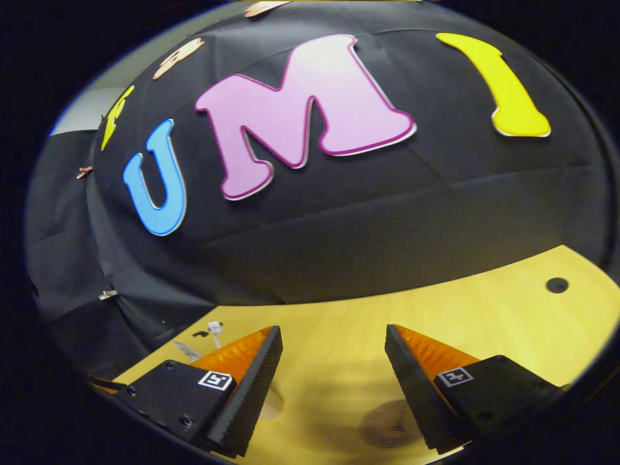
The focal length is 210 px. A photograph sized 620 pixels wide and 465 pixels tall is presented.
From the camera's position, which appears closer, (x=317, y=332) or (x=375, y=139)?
(x=375, y=139)

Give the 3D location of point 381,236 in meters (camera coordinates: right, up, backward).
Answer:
(0.123, -0.008, -0.347)

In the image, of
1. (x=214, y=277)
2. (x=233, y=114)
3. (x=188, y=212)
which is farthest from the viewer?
(x=214, y=277)

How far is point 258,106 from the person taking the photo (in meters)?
0.29

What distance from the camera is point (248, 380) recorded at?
7.4 cm

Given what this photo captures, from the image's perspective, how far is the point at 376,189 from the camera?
314 millimetres

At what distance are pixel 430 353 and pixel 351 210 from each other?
28.3cm

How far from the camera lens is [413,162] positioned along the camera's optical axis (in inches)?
10.94

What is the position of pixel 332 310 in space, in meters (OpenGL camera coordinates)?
(0.047, -0.189, -0.417)

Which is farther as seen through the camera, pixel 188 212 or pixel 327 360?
pixel 188 212

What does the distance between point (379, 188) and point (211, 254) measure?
415 millimetres

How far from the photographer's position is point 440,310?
0.28 metres

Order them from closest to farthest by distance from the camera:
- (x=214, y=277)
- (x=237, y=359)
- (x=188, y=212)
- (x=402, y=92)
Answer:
(x=237, y=359)
(x=402, y=92)
(x=188, y=212)
(x=214, y=277)

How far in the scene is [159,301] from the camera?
2.007 feet

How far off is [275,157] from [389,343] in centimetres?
33.4

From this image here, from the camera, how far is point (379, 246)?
0.36 m

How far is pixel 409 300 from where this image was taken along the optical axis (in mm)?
347

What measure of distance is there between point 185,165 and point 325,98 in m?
0.33

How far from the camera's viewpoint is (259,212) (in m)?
0.39

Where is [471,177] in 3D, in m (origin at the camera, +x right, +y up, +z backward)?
(0.259, 0.106, -0.253)

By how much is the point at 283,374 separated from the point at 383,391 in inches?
6.33

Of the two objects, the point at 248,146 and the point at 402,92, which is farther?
the point at 248,146

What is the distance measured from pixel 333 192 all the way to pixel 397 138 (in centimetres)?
14.5
